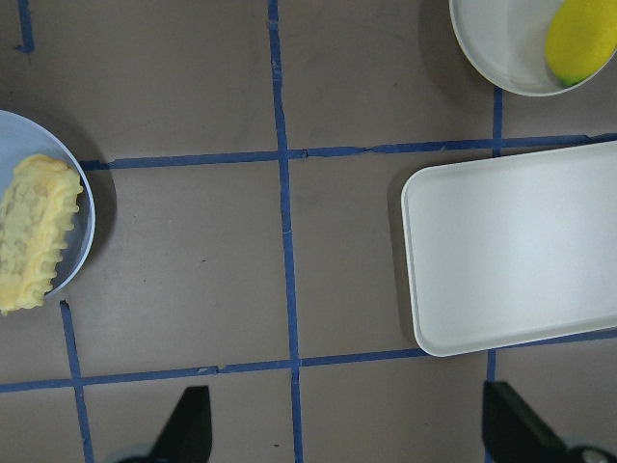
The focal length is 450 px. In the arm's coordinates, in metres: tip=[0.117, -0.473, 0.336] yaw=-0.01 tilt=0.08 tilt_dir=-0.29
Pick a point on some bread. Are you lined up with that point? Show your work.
Bread: at (34, 232)
Spot straight below the gripper: (300, 249)
Gap right in the picture: about -0.253 m
Gap up in the picture: about 0.030 m
Picture right, in the arm's axes = (cos(yaw), sin(yaw)) = (cos(-0.01), sin(-0.01)) = (1.000, -0.010)
Picture up, in the arm's axes = (-sin(yaw), cos(yaw)) = (0.010, 1.000)
Move = gap right * picture right + gap up * picture up = -0.253 * (1.000, -0.010) + 0.030 * (0.010, 1.000) = (-0.253, 0.033) m
New position = tip + move = (0.117, -0.473) + (-0.253, 0.033) = (-0.136, -0.440) m
Length of the move = sqrt((-0.253)^2 + 0.033^2) = 0.255 m
Lined up (within 0.02 m)? 0.255 >= 0.02, so no
